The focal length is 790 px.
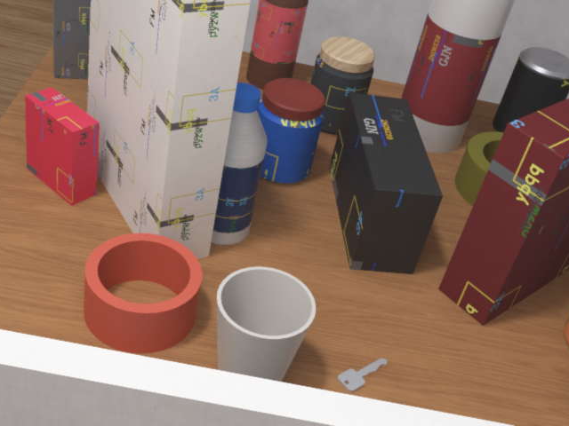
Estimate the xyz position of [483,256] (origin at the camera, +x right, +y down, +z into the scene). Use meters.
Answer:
(0.181, 0.039, 0.724)

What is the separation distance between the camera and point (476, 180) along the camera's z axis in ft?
2.915

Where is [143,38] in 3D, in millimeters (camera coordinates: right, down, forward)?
(-115, -142, 646)

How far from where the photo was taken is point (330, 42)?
0.935 meters

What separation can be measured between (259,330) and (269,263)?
0.373ft

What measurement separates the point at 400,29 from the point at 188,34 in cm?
83.5

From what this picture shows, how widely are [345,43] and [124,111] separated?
12.98 inches

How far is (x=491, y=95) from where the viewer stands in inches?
55.81

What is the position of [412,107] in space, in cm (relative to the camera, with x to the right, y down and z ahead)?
(15.5, -12.7, 95.8)

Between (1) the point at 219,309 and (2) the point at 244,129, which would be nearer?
(1) the point at 219,309

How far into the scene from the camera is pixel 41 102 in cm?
75.1

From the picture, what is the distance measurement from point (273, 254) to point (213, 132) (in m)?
0.165

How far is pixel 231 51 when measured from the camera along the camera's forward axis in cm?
61.8

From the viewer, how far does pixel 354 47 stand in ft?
3.068

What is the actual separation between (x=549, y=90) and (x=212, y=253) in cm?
48.5

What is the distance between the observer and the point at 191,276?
66.3cm

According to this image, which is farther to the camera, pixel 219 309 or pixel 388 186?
pixel 388 186

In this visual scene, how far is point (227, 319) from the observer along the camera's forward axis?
1.916 ft

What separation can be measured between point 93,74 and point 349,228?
0.293 m

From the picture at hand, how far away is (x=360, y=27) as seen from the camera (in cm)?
136.1
